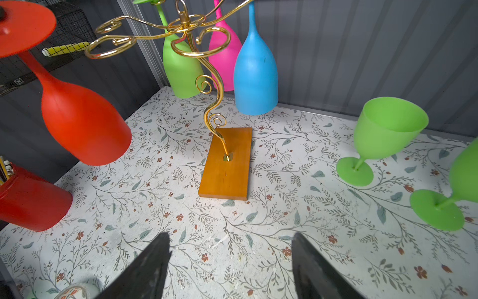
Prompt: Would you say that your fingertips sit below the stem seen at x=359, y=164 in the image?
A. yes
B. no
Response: A

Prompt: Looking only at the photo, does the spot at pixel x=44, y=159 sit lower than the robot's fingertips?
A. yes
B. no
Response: B

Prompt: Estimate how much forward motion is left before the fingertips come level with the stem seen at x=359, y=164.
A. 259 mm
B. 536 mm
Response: A

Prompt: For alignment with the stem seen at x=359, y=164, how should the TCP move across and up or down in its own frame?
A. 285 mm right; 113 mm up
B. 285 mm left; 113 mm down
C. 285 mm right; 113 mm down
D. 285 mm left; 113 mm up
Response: C

